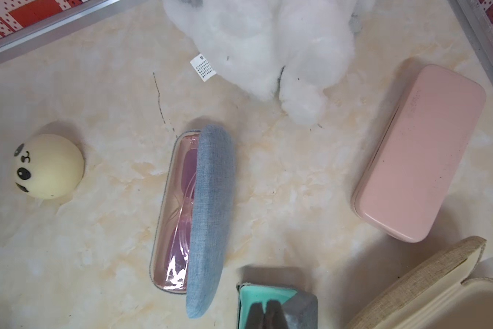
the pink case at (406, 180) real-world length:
17.3 centimetres
